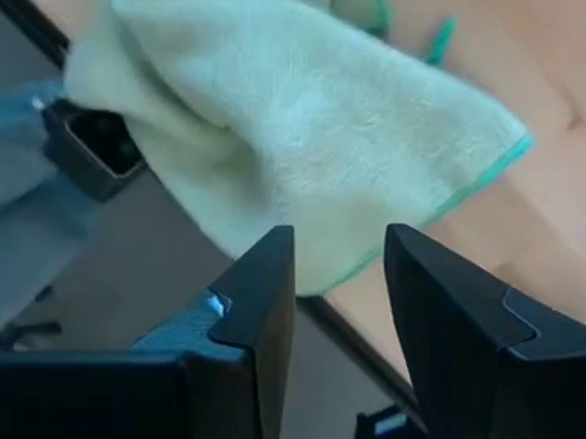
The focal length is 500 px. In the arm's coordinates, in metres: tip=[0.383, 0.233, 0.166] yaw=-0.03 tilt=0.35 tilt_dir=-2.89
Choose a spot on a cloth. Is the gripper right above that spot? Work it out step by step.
Cloth: at (302, 130)
Going straight down, the gripper lands at: (426, 86)
Error right in the picture ≈ -0.047 m
Error up in the picture ≈ -0.013 m
Picture right, in the arm's axes = (cos(yaw), sin(yaw)) = (cos(-0.03), sin(-0.03)) = (1.000, -0.030)
Picture up, in the arm's axes = (-sin(yaw), cos(yaw)) = (0.030, 1.000)
Move = error right × picture right + error up × picture up = -0.047 × (1.000, -0.030) + (-0.013) × (0.030, 1.000) = (-0.047, -0.012) m
Target = tip + move = (0.383, 0.233) + (-0.047, -0.012) = (0.336, 0.221) m
Distance to move = √((-0.047)² + (-0.012)²) = 0.049 m
Lined up (within 0.02 m)? 0.049 ≥ 0.02, so no
